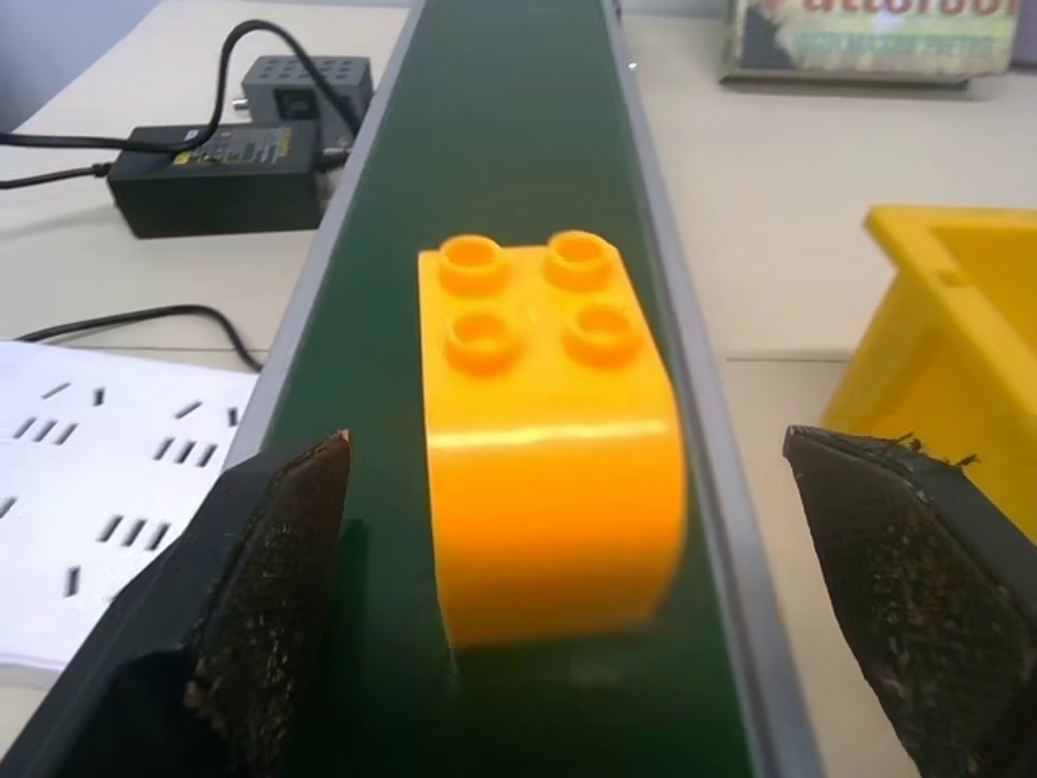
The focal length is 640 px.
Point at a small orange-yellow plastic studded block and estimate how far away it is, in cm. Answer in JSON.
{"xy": [556, 465], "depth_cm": 8.0}
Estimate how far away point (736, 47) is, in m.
0.402
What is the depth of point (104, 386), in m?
0.191
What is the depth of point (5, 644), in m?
0.138
